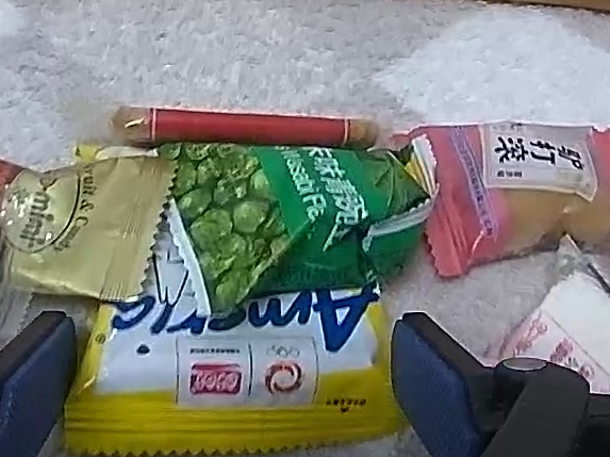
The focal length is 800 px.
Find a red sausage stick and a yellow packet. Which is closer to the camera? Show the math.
Red sausage stick: pixel (241, 127), depth ≈ 19.0 cm
Yellow packet: pixel (235, 370), depth ≈ 15.7 cm
Comparison: 15.7 < 19.0
Closer: yellow packet
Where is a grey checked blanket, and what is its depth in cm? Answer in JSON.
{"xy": [352, 39], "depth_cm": 26.1}
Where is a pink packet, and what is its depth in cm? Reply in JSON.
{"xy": [512, 189], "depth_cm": 19.3}
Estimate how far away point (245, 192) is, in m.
0.174
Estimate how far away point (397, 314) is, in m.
0.186
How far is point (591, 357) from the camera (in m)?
0.163
